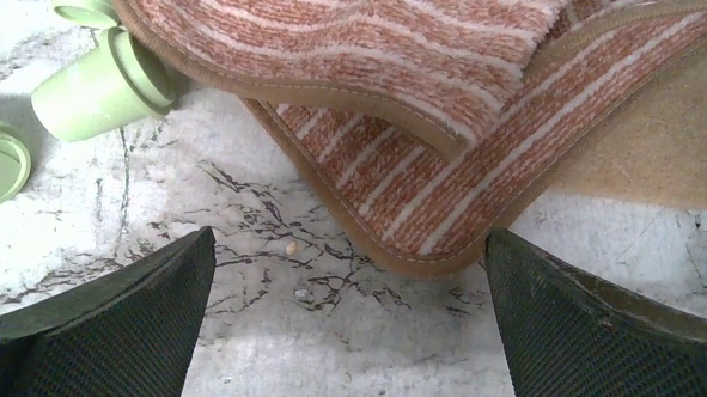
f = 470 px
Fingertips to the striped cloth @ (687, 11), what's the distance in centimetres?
about 12.5 cm

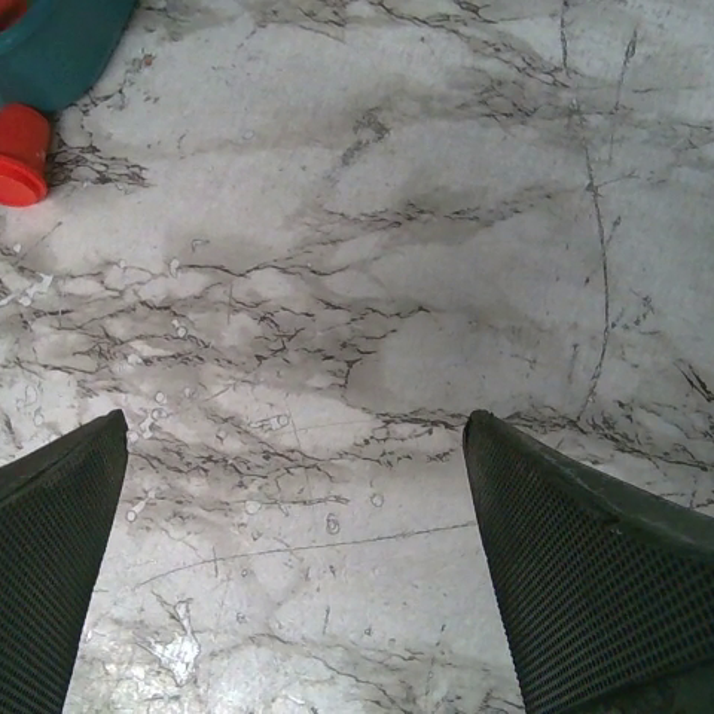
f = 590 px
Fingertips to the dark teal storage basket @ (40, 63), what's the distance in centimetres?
about 22.1 cm

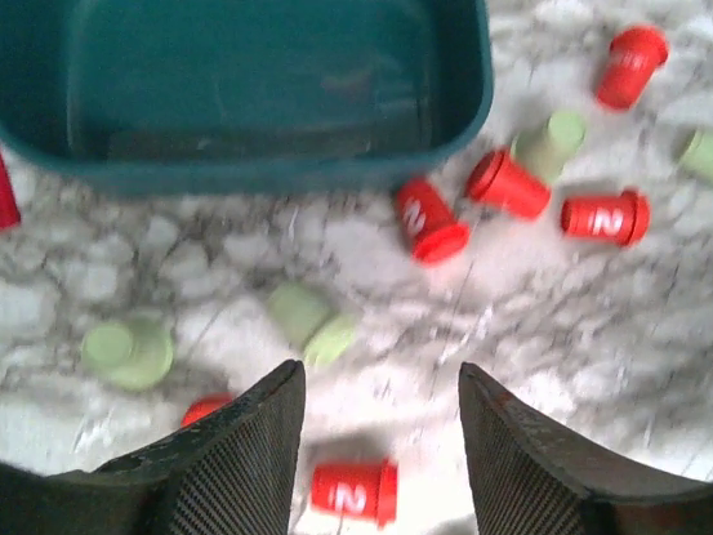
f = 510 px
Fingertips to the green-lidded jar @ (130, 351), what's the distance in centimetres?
about 14.5 cm

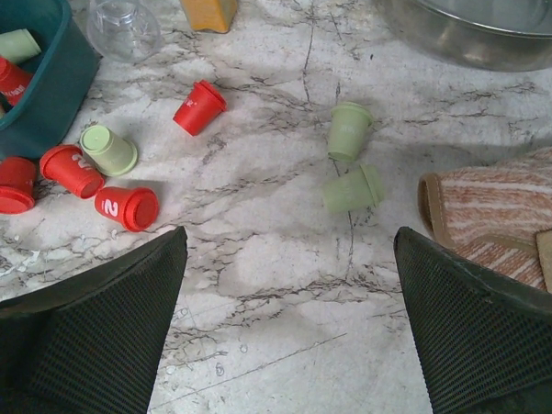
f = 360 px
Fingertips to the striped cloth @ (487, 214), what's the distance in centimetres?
about 15.0 cm

